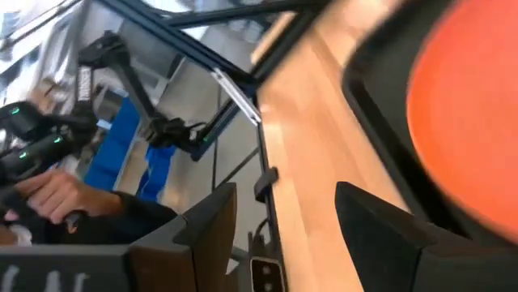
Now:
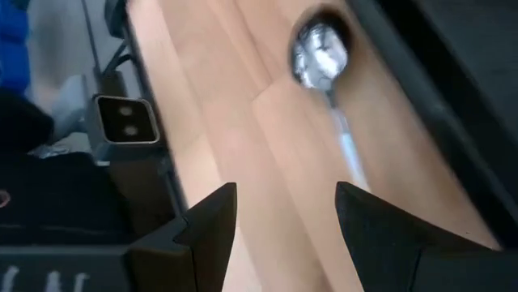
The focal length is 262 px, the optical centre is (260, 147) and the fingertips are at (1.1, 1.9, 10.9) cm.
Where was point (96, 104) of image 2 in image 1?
[250, 264]
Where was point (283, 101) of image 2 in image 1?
out of view
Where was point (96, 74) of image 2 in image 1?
[250, 237]
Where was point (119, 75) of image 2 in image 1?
[262, 238]
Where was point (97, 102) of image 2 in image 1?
[251, 263]
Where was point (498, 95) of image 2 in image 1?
out of view
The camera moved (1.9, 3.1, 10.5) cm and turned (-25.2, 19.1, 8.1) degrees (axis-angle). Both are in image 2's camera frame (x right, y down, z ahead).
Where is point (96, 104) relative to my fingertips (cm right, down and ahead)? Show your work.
In image 1: (250, 264)
Lens distortion: small
Corrected for the turn = (250, 264) rotated by (25.2, -19.1, -8.1) degrees = (171, 151)
Disparity in x = 171 - 96 = 75 px
Pixels from centre = 171 - 260 = -89 px
Depth = (focal length * move right - pixels from centre * move ahead) / disparity = (262 * 1.9 - (-89) * 10.5) / 75 = (497.8 - (-934.5)) / 75 = 1432.3 / 75 = 19.1 cm
Right of the camera = (x - centre x) * depth / focal length = (96 - 260) * 19.1 / 262 = -12.0 cm
Down from the camera = (y - centre y) * depth / focal length = (104 - 147) * 19.1 / 262 = -3.1 cm
From the fingertips = (right, down, depth) - fingertips = (-12.0, -3.1, 19.1) - (1.1, 1.9, 10.9) = (-13.1, -5.0, 8.2) cm
Is that point where the fingertips would close? no
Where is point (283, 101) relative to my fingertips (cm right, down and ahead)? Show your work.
In image 1: out of view, so can't triangulate
Estimated depth: about 15.5 cm
Right of the camera = (x - centre x) * depth / focal length = (283 - 260) * 15.5 / 262 = 1.4 cm
Down from the camera = (y - centre y) * depth / focal length = (101 - 147) * 15.5 / 262 = -2.7 cm
From the fingertips = (right, down, depth) - fingertips = (1.4, -2.7, 15.5) - (1.1, 1.9, 10.9) = (0.3, -4.6, 4.6) cm
Is that point where the fingertips would close? no
